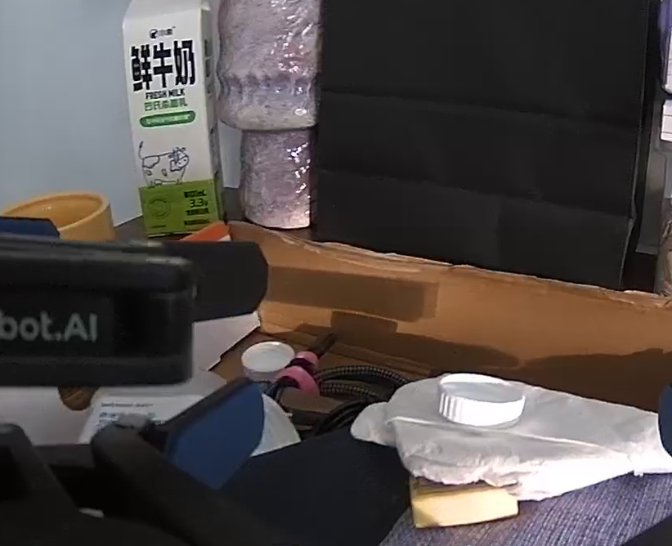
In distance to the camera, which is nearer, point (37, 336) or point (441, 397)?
point (37, 336)

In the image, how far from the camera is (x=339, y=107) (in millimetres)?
473

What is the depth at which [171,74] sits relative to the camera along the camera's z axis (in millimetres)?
491

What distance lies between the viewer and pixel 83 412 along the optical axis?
26.6 centimetres

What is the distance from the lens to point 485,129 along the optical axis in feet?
1.346

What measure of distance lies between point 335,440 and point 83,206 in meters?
0.294

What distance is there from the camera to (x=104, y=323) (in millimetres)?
102

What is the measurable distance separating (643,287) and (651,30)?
0.182 m

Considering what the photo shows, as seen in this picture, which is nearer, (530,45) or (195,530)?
(195,530)

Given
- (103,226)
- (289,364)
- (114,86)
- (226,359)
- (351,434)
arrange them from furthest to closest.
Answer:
1. (114,86)
2. (103,226)
3. (226,359)
4. (289,364)
5. (351,434)

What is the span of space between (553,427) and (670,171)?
0.244 meters

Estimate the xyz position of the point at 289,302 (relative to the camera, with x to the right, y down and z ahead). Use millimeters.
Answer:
(-28, 18, 359)

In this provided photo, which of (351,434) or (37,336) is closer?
(37,336)

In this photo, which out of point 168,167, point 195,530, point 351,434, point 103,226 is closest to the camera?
point 195,530

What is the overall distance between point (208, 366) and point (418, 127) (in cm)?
23.1

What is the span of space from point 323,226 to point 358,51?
14.9 centimetres

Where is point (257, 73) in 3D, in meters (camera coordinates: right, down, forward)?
(-0.070, -0.162, 0.485)

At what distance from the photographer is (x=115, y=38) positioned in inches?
29.70

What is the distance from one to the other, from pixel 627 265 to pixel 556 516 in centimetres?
28.1

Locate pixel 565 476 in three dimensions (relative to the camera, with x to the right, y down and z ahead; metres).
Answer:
(0.065, 0.061, 0.163)

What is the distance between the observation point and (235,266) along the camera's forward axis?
14.7 centimetres

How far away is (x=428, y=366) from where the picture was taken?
0.324 metres

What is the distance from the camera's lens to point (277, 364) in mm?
327
